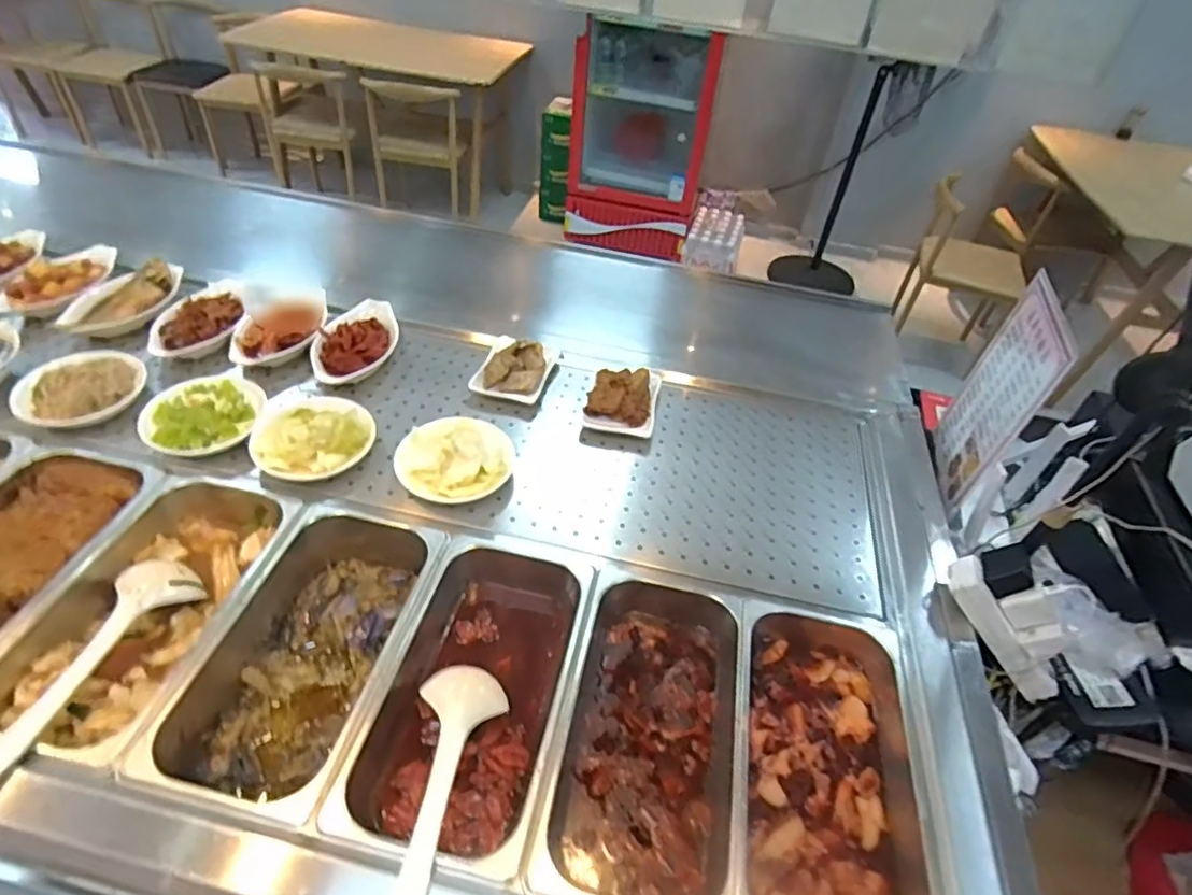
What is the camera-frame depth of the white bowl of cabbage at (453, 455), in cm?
82.1
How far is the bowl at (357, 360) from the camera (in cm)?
96.8
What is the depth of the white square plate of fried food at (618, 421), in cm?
92.9
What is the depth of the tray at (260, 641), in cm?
68.7
